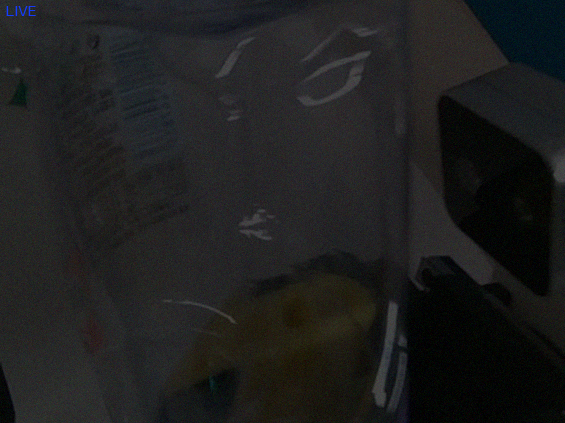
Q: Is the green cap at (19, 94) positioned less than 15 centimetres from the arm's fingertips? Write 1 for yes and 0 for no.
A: 0
